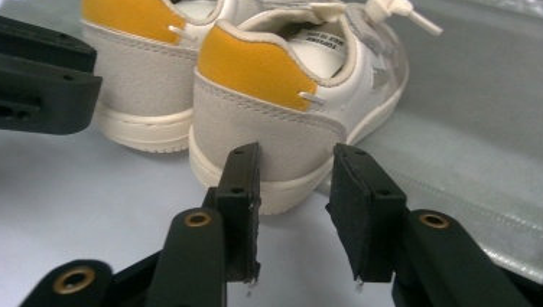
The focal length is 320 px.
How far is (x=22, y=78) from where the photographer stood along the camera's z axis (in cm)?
9.2

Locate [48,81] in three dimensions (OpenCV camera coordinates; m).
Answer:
(-0.070, -0.023, 0.096)

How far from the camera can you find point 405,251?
0.07 m

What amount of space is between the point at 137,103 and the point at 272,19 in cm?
6.5

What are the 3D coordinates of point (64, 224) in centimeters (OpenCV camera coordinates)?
(-9.4, 3.2, 13.9)

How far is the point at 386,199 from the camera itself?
0.234 feet

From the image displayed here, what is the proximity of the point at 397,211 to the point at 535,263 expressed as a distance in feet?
0.36

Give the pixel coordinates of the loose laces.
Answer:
(393,6)

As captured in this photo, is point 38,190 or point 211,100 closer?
point 211,100

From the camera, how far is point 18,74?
0.299ft

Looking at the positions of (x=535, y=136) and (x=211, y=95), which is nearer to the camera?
(x=211, y=95)

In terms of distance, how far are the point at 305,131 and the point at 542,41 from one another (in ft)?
0.82

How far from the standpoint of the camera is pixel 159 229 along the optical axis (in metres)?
0.14

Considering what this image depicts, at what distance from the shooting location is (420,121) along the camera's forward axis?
0.19 metres

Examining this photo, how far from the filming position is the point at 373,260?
77mm

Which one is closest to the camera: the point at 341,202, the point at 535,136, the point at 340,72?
the point at 341,202

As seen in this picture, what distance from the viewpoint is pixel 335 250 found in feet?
0.45

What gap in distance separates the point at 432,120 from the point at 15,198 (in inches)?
8.82
